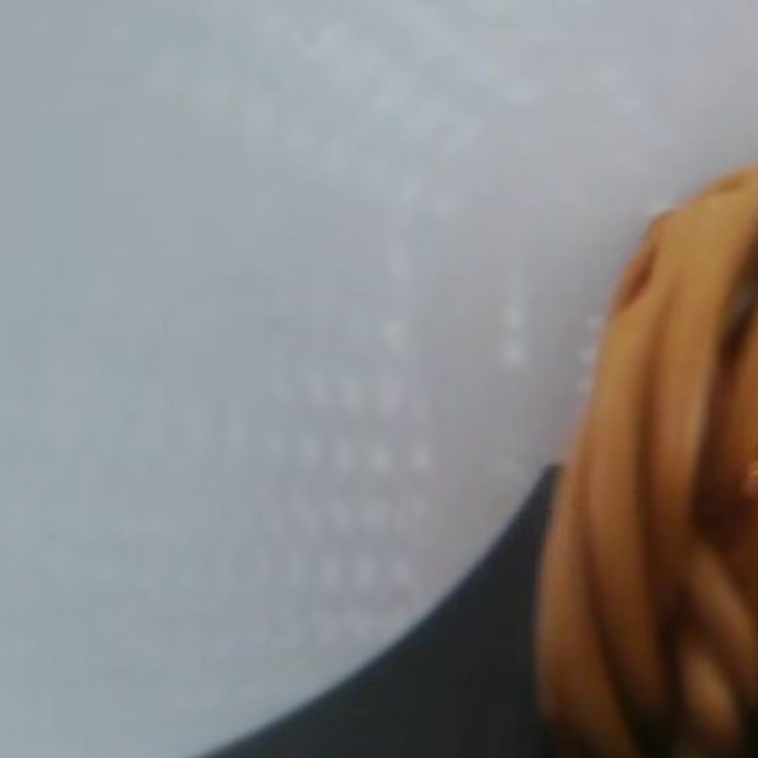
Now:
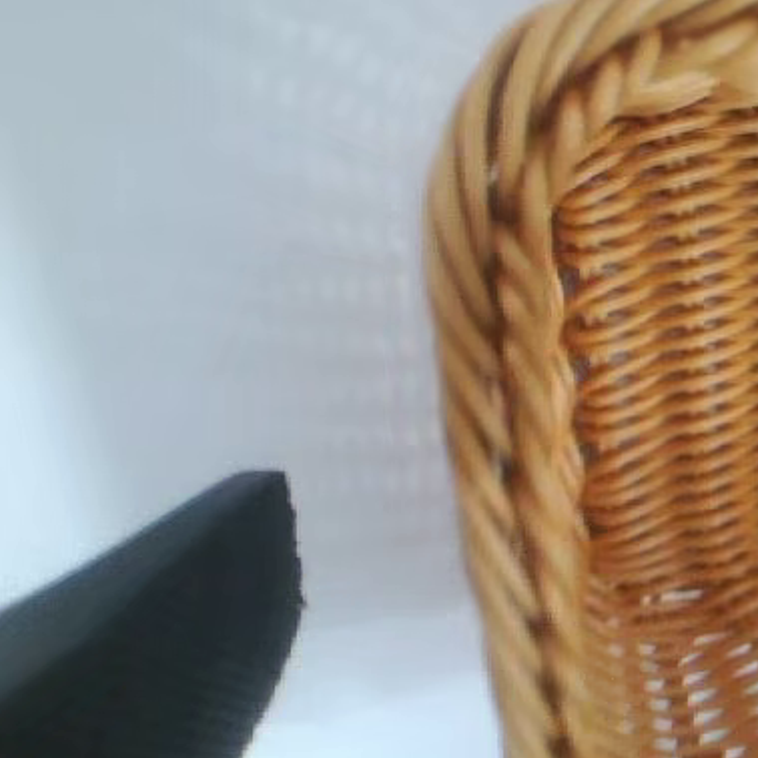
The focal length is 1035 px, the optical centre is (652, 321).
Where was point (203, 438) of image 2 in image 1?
[139, 556]
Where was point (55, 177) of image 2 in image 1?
out of view
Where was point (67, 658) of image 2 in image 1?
on the gripper
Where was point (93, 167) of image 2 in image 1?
[2, 209]
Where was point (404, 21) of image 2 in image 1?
[454, 32]
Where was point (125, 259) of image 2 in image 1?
[43, 332]
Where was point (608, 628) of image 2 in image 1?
out of view
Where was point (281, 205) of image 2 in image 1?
[266, 267]
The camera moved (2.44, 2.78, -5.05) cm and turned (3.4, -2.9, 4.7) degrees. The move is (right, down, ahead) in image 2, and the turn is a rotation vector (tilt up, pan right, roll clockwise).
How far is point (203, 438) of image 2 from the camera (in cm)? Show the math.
Same point in image 1: (139, 556)
Lens distortion: small
With the camera's turn undone = (139, 556) rotated by (-3.4, 2.9, -4.7) degrees = (218, 654)
Parallax in y = 654 − 438 = 216 px
Pixels from centre = 654 − 321 = 333 px
Depth = (focal length × move down − pixels from centre × move ahead) ÷ parallax = (1035 × 2.78 − 333 × (-5.05)) ÷ 216 = (2877.3 − (-1681.65)) ÷ 216 = 4558.95 ÷ 216 = 21.1 cm
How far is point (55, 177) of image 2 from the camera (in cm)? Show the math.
Same point in image 1: out of view, so can't triangulate
Depth ≈ 18.4 cm
